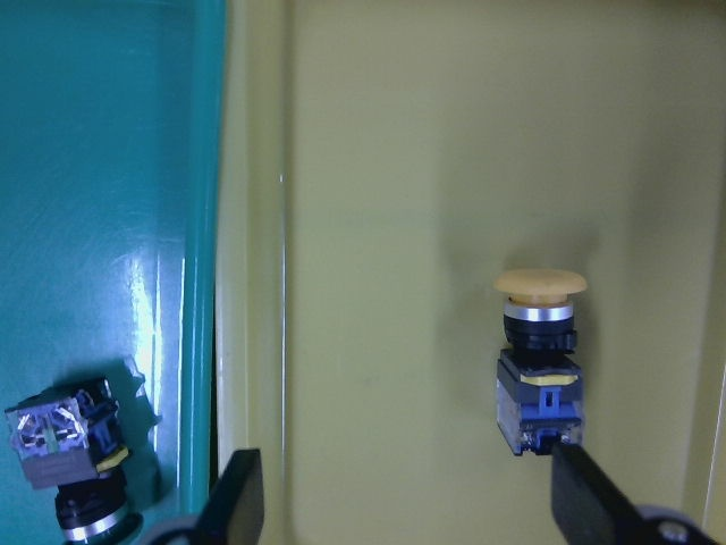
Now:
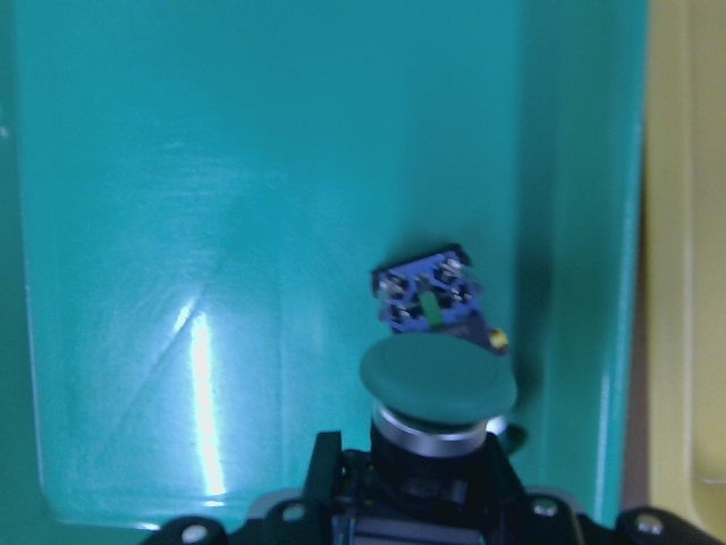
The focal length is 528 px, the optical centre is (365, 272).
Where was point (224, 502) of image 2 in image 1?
out of view
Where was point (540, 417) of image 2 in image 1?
[174, 510]
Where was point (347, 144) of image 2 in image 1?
[20, 294]
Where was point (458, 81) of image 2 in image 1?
[106, 252]
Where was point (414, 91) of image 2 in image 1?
[72, 257]
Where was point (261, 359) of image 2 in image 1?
out of view
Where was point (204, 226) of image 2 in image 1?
out of view
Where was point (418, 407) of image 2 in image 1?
out of view
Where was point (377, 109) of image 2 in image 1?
[43, 269]
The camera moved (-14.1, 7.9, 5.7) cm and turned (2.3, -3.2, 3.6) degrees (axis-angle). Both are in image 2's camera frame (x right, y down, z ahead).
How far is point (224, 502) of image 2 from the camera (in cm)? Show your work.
In image 1: out of view, so can't triangulate
Depth by eye ≈ 21.9 cm
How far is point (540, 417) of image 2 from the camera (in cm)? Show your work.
In image 1: (174, 510)
Lens distortion: small
Without the rotation = (174, 510) rotated by (-2.3, 3.2, -3.6) degrees = (219, 542)
Shift in x = 219 − 540 = -321 px
Pixels from centre = 219 − 365 = -146 px
Depth = (focal length × move right − pixels from centre × move ahead) / shift = (528 × (-14.1) − (-146) × 5.7) / (-321) = (-7444.8 − (-832.2)) / (-321) = -6612.6 / (-321) = 20.6 cm
